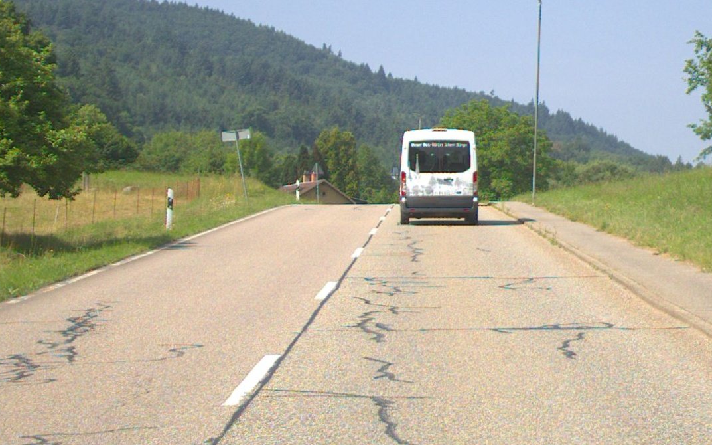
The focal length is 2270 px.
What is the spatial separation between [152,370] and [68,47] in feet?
83.8

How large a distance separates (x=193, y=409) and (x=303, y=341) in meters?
5.78

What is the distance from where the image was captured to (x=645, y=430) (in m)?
13.7

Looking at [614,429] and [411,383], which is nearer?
[614,429]

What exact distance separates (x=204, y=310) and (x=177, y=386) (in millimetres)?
8681

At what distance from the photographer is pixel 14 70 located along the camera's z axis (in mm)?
42432

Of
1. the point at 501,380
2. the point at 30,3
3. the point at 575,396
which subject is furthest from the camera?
the point at 30,3

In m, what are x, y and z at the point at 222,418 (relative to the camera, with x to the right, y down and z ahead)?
(-0.83, 1.22, 14.29)

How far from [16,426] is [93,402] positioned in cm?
148

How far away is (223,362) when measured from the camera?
18.5 meters

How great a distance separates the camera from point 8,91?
4071 cm

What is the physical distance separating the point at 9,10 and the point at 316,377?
27943mm

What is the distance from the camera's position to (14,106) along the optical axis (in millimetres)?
41082

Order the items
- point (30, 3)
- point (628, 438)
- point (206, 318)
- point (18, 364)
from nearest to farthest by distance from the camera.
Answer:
point (628, 438)
point (18, 364)
point (206, 318)
point (30, 3)

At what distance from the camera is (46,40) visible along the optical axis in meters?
42.8

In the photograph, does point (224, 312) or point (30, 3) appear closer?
point (224, 312)

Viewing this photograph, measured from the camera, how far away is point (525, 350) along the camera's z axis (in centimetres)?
1965

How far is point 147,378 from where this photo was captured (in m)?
17.3

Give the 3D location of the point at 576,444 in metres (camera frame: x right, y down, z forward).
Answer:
(1.26, 1.26, 12.95)

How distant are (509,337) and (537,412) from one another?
623cm

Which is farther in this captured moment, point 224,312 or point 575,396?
point 224,312

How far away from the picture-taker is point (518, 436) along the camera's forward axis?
13.3 m

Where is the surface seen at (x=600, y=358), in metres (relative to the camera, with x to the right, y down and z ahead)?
(2.02, 1.12, 18.75)
